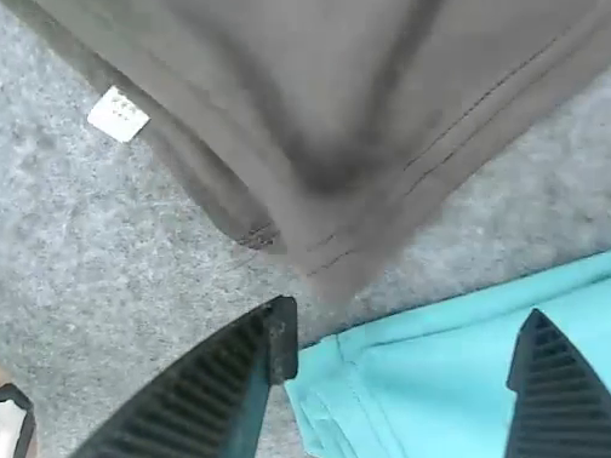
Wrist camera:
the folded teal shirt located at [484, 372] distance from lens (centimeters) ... 21.0
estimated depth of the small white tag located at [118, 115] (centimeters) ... 19.9
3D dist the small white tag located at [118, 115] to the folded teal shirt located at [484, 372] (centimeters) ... 16.7
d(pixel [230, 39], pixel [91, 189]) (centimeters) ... 7.9
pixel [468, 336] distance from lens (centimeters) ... 20.8
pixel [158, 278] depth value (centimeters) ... 22.8
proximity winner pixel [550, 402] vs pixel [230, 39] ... pixel [550, 402]
